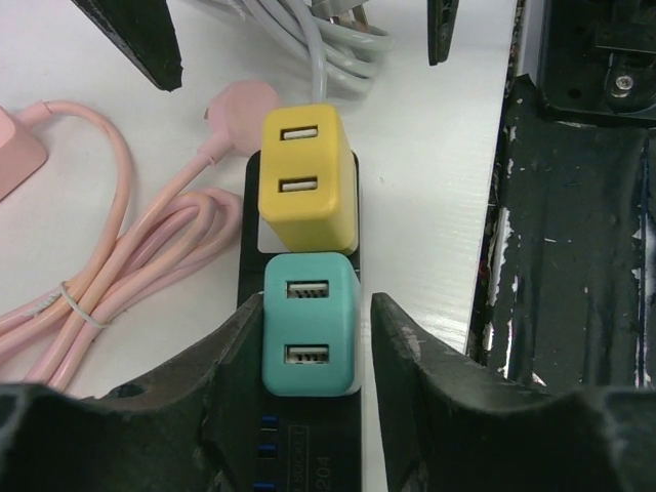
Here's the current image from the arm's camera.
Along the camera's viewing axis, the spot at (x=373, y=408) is 19 centimeters out.
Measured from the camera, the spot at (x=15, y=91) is 28 centimeters away.
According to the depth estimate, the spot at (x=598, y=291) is 19 centimeters from the camera.
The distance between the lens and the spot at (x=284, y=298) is 13 centimeters.
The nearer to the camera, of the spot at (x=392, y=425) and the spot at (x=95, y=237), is the spot at (x=392, y=425).
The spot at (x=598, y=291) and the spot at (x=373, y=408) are 11 centimeters apart.
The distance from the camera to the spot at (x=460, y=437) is 5 centimeters.
